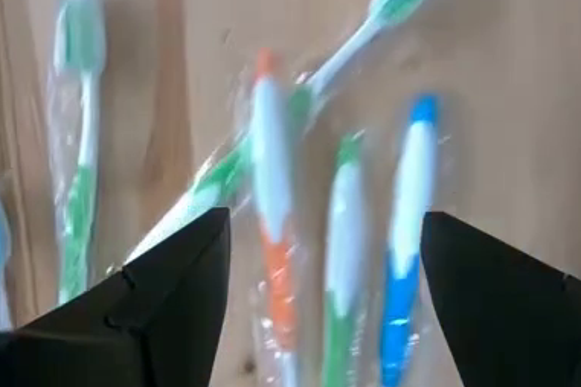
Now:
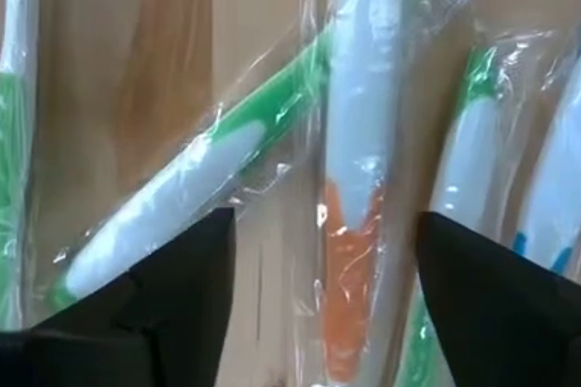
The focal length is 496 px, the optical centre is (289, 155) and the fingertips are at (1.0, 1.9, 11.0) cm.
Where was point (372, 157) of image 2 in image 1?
[282, 200]
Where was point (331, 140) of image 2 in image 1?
[257, 193]
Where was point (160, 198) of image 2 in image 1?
[164, 232]
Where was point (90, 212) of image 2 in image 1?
[126, 242]
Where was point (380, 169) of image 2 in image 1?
[288, 207]
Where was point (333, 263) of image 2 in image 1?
[270, 263]
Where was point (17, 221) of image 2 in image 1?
[85, 248]
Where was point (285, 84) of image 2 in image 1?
[230, 163]
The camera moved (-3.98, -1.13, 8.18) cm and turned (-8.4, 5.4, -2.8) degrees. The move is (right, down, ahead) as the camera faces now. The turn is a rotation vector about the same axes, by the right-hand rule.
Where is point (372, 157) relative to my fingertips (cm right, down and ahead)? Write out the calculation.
Same point in image 1: (282, 200)
Lens distortion: small
Corrected for the turn = (282, 200) rotated by (8.4, -5.4, 2.8) degrees = (235, 126)
Shift in x = 235 - 372 = -137 px
Pixels from centre = 235 - 289 = -54 px
Depth = (focal length * move right - pixels from centre * move ahead) / shift = (496 * (-3.98) - (-54) * 8.18) / (-137) = (-1974.08 - (-441.72)) / (-137) = -1532.36 / (-137) = 11.2 cm
Right of the camera = (x - centre x) * depth / focal length = (372 - 289) * 11.2 / 496 = 1.9 cm
Down from the camera = (y - centre y) * depth / focal length = (157 - 155) * 11.2 / 496 = 0.0 cm
Offset = (right, down, depth) - fingertips = (1.9, 0.0, 11.2) - (1.0, 1.9, 11.0) = (0.9, -1.9, 0.2) cm
Between the fingers? maybe
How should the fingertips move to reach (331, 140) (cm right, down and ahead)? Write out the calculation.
Same point in image 1: (257, 193)
Lens distortion: small
Corrected for the turn = (257, 193) rotated by (8.4, -5.4, 2.8) degrees = (210, 117)
Shift in x = 210 - 331 = -121 px
Pixels from centre = 210 - 289 = -79 px
Depth = (focal length * move right - pixels from centre * move ahead) / shift = (496 * (-3.98) - (-79) * 8.18) / (-121) = (-1974.08 - (-646.22)) / (-121) = -1327.86 / (-121) = 11.0 cm
Right of the camera = (x - centre x) * depth / focal length = (331 - 289) * 11.0 / 496 = 0.9 cm
Down from the camera = (y - centre y) * depth / focal length = (140 - 155) * 11.0 / 496 = -0.3 cm
Offset = (right, down, depth) - fingertips = (0.9, -0.3, 11.0) - (1.0, 1.9, 11.0) = (-0.1, -2.2, 0.0) cm
Between the fingers? no
